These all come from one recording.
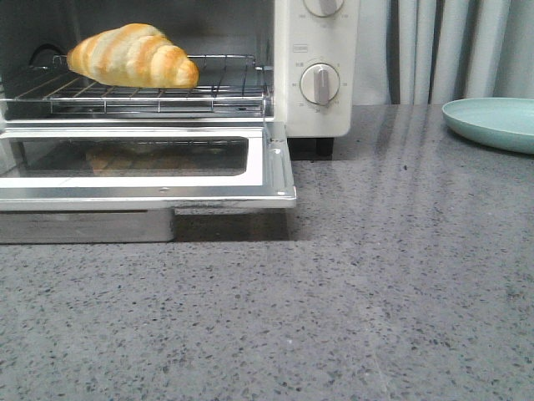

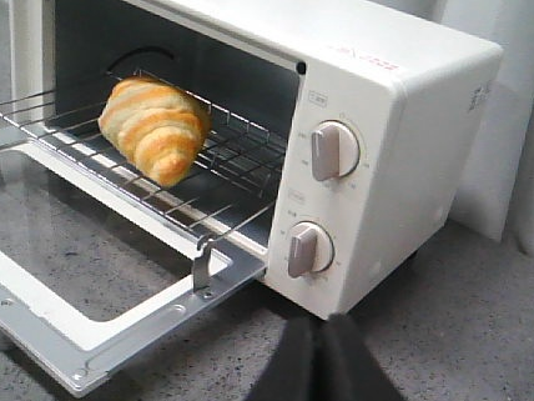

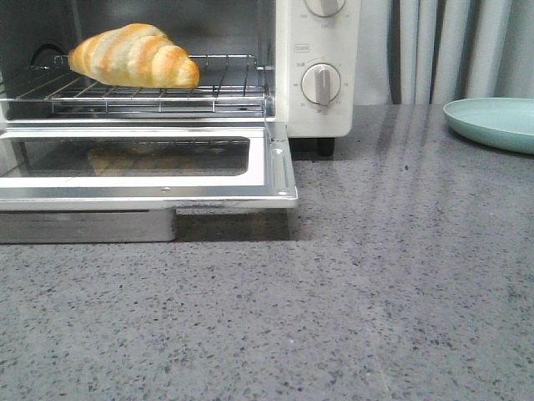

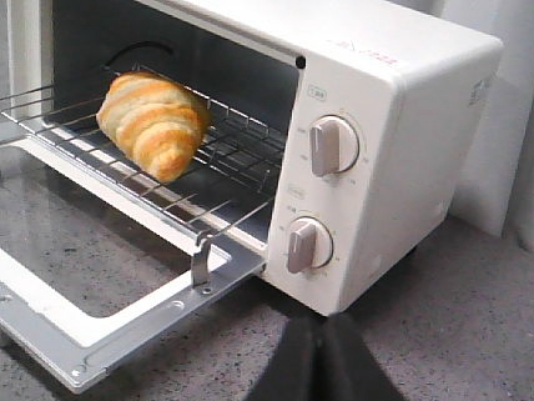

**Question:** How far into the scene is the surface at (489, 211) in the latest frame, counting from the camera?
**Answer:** 0.643 m

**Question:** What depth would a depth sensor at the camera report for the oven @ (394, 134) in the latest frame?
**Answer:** 0.376 m

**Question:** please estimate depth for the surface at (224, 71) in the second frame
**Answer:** 0.638 m

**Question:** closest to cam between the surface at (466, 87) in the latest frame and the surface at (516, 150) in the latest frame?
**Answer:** The surface at (466, 87) in the latest frame

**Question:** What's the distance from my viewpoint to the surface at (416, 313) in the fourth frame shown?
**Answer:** 0.506 m

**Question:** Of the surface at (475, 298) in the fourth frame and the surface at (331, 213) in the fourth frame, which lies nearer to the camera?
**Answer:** The surface at (331, 213) in the fourth frame

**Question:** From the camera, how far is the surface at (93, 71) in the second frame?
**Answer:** 0.595 m

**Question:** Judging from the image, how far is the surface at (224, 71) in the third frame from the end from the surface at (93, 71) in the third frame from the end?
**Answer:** 0.128 m

